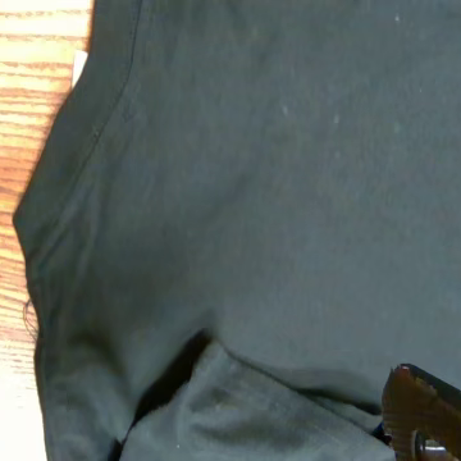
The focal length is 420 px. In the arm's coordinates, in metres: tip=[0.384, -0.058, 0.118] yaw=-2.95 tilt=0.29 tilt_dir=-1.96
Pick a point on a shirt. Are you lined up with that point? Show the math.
Shirt: at (293, 192)
Where the gripper would land: (149, 245)
Offset right in the image ≈ 0.078 m
Offset up in the image ≈ 0.027 m
Image right, in the arm's axes = (cos(yaw), sin(yaw)) = (cos(-2.95), sin(-2.95)) = (-0.982, -0.190)
Image up, in the arm's axes = (-sin(yaw), cos(yaw)) = (0.190, -0.982)
Move = offset right * image right + offset up * image up = 0.078 * (-0.982, -0.190) + 0.027 * (0.190, -0.982) = (-0.071, -0.041) m
New position = tip + move = (0.384, -0.058) + (-0.071, -0.041) = (0.313, -0.099) m
Distance to move = sqrt((-0.071)^2 + (-0.041)^2) = 0.082 m
Lined up (within 0.02 m)? 0.082 >= 0.02, so no
